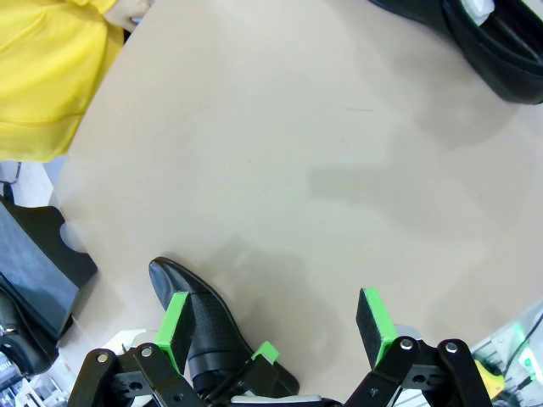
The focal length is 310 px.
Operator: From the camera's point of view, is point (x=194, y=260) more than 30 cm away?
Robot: yes
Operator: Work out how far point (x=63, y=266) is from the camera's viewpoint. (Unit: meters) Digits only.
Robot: 0.430
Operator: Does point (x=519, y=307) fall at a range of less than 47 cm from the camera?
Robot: yes
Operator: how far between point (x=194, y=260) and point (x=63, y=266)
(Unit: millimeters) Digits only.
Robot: 253
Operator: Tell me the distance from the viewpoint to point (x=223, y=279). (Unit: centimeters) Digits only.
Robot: 38.5
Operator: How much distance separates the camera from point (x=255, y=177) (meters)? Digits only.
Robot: 0.337
